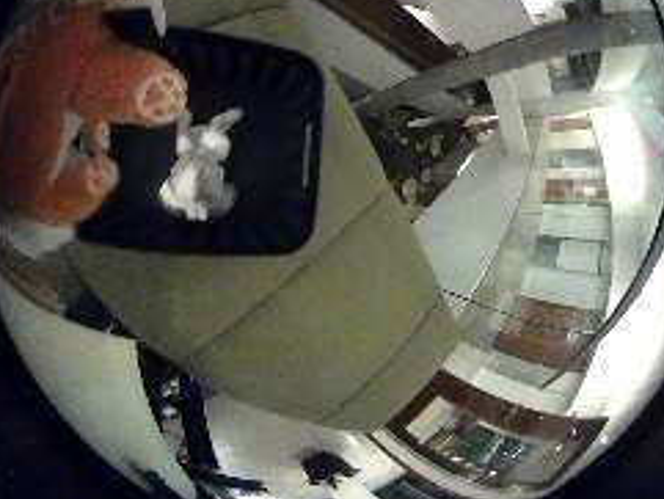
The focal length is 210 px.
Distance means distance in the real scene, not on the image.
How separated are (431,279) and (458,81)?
4.869m

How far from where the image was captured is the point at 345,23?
2.179 meters

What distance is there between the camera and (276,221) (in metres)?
0.380

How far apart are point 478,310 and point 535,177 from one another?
9.770ft

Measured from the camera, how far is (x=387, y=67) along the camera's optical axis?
318.3 centimetres

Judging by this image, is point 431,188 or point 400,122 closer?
point 400,122

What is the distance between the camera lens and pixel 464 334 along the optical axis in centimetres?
204.5

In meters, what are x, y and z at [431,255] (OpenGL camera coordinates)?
(1.495, -0.155, -3.048)

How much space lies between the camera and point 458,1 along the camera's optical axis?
49.34 inches

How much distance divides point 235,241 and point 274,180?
151mm

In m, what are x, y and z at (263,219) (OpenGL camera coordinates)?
(-0.135, 0.053, -0.398)

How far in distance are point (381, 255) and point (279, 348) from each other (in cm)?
36.8

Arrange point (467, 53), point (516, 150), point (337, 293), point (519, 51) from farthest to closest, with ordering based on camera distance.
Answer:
point (516, 150) → point (467, 53) → point (519, 51) → point (337, 293)

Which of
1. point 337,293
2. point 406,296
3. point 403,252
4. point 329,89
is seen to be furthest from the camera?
point 406,296

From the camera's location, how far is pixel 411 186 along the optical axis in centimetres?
497.5

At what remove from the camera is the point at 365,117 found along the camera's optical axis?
3.988 metres

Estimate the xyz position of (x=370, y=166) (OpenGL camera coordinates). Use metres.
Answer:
(0.099, 0.207, -0.494)

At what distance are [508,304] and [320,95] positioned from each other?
2.898 m

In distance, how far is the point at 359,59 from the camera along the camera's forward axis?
9.593 ft

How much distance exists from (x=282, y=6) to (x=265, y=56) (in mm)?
262

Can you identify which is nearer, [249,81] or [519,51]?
[249,81]

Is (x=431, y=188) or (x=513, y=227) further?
(x=431, y=188)

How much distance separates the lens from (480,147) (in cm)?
422.5
